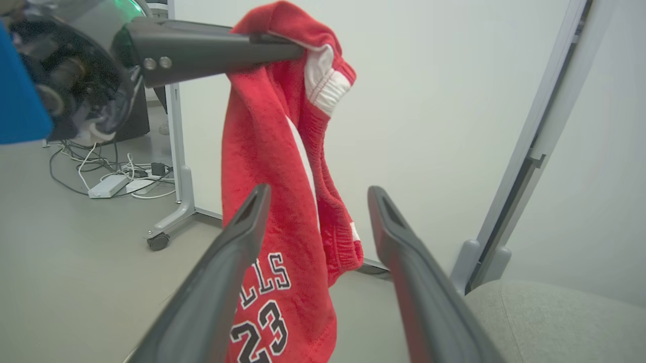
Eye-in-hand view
Q: Could you check if pixel [582, 139] is closer to the camera than 0.3 metres?
A: nope
Q: Give an estimate of the distance between pixel [241, 216] and the jersey located at [273, 152].
A: 0.046 metres
Q: So how far away from us is pixel [241, 216] in this picture?
A: 0.089 metres
